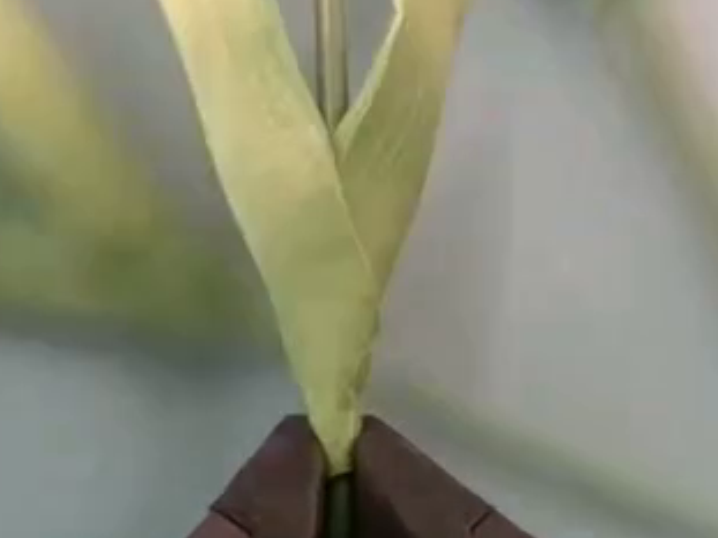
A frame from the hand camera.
**Question:** I'm trying to figure out how much farther back the spot at pixel (585, 372) is than the spot at pixel (79, 278). Any idea? Answer in a sentence.
**Answer:** The additional distance from the camera to the spot at pixel (585, 372), beyond the spot at pixel (79, 278), is 5 centimetres.

**Question:** Does the camera see the spot at pixel (359, 174) from a shorter distance than the spot at pixel (585, 442)?
**Answer:** Yes

**Question:** Hey, which is nearer the camera, the spot at pixel (141, 400) or the spot at pixel (576, 509)? Answer in a sentence.
**Answer:** Of the spot at pixel (141, 400) and the spot at pixel (576, 509), nearest the camera position is the spot at pixel (141, 400).

